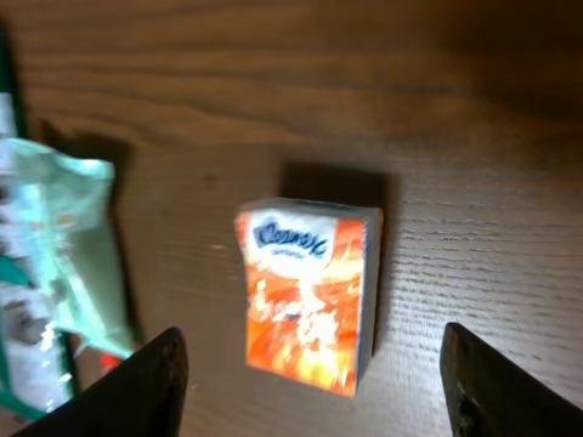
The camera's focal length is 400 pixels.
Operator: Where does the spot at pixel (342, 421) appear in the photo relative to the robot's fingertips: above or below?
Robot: The spot at pixel (342, 421) appears below the robot's fingertips in the photo.
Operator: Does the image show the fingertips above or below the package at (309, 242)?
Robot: The fingertips appear below the package at (309, 242) in the image.
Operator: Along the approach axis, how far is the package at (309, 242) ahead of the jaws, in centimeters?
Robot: It's 5.3 centimeters.
